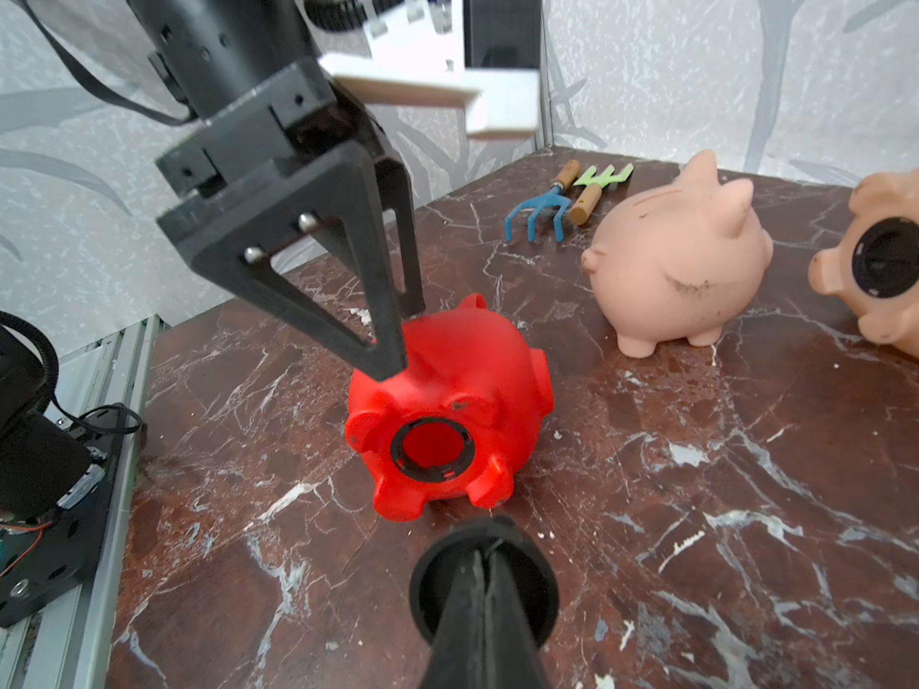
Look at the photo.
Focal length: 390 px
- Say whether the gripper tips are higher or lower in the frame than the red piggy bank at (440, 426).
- Lower
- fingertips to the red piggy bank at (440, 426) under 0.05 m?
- No
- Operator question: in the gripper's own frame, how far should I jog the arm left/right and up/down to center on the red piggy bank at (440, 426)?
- Left 22 mm and down 36 mm
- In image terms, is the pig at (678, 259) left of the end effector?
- No
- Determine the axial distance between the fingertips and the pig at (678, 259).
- 180 mm
